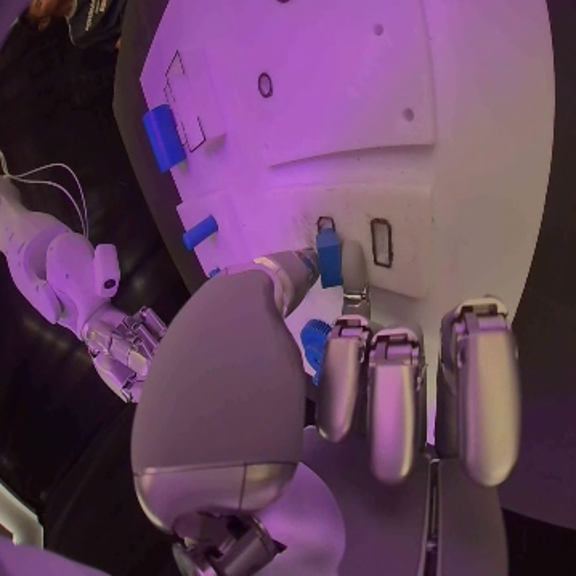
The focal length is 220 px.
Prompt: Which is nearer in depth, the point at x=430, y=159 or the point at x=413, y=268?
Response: the point at x=430, y=159

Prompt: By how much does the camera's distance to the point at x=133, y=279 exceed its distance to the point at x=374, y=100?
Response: 809 millimetres

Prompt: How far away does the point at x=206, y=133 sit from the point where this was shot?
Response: 155 millimetres

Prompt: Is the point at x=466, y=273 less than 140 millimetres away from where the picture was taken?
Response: yes

